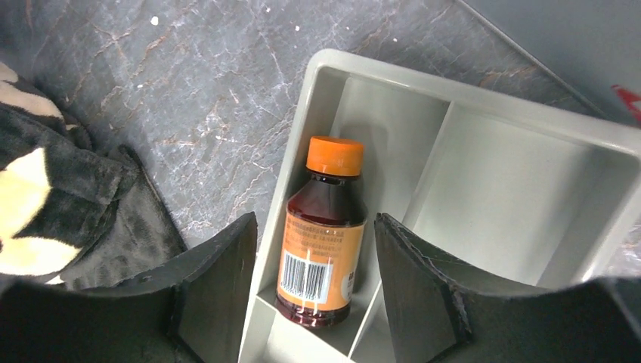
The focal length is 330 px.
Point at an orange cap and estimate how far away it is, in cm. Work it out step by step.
Position in the image: (335, 155)
Endpoints: (308, 153), (362, 160)
Span in the image = √((362 − 308)² + (160 − 153)²) = 54 px
Actual span ≈ 2.8 cm
Distance = focal length × actual span / span in the image = 330 × 2.8 / 54 = 17.1 cm
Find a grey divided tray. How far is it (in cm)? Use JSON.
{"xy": [501, 173], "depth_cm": 15.9}
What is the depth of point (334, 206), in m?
0.162
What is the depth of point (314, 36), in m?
0.196
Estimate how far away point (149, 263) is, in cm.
29.3
